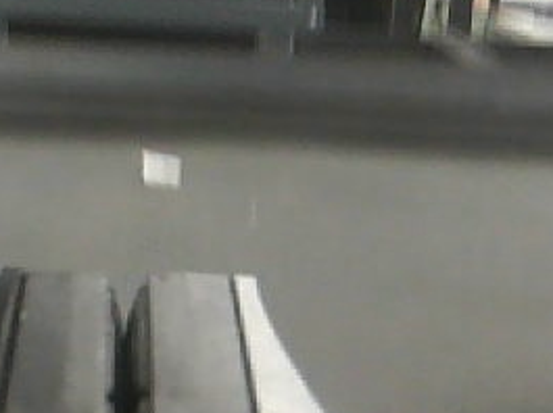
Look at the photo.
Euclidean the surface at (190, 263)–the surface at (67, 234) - 101 mm
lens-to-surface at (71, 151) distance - 956 mm
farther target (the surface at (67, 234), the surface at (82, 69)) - the surface at (82, 69)
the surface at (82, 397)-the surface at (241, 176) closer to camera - the surface at (82, 397)
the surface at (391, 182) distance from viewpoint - 943 mm
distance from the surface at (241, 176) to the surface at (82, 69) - 249 mm
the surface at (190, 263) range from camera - 709 mm
